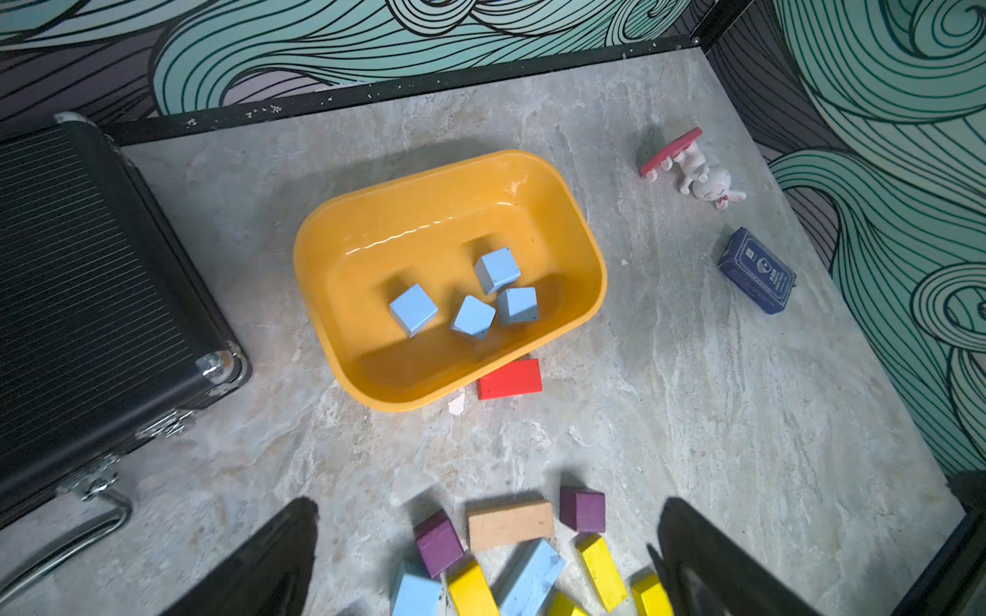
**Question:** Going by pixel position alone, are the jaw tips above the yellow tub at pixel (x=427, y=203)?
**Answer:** No.

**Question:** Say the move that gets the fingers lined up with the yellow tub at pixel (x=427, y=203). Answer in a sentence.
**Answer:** In the plane at right angles to the fingers, the tool must move to align with the yellow tub at pixel (x=427, y=203) by 5.6 cm to the left and 2.8 cm up.

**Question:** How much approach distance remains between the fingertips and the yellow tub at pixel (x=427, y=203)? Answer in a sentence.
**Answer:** The forward distance from the fingertips along the gripper's pointing direction to the yellow tub at pixel (x=427, y=203) is 27.2 cm.

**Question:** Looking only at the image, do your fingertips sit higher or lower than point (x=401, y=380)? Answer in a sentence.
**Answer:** The fingertips are lower in the image.

